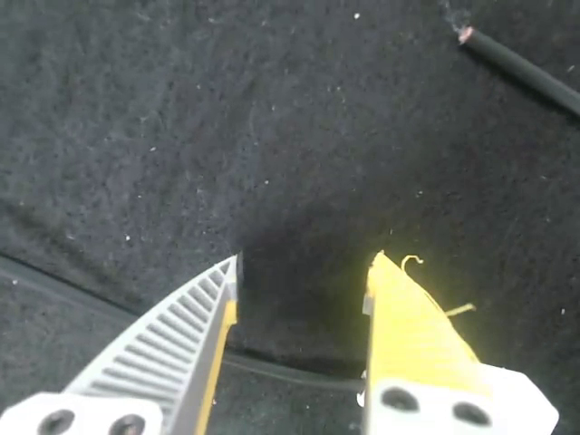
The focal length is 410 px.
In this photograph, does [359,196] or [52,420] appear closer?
[52,420]

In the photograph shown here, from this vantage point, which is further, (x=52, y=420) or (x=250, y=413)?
(x=250, y=413)

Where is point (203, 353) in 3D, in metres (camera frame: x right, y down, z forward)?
(-0.017, 0.031, 0.091)

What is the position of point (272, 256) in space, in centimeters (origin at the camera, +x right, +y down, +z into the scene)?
(-0.2, 1.4, 12.7)

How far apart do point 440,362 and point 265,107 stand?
7.7 centimetres

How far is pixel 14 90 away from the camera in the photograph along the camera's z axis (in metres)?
0.11

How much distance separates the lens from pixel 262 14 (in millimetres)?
110

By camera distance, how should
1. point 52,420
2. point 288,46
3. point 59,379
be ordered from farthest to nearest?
point 59,379 → point 288,46 → point 52,420

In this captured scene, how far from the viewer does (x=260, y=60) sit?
0.369 feet

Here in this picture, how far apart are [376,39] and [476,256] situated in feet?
0.24

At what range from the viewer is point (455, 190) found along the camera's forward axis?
12.3cm

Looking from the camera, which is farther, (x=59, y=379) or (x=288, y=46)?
(x=59, y=379)

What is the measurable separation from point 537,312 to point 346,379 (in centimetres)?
6.6

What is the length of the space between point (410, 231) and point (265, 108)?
57 millimetres

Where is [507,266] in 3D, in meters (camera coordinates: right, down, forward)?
(0.072, 0.017, 0.130)

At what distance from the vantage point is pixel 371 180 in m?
0.12

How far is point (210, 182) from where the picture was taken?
4.74 inches

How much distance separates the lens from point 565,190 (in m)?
0.12

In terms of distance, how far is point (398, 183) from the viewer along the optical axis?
0.12 m

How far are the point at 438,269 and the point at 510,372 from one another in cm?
4.8

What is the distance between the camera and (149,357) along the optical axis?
0.09 meters

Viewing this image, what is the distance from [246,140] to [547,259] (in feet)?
0.33

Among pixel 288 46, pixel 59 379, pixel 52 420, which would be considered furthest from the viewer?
pixel 59 379
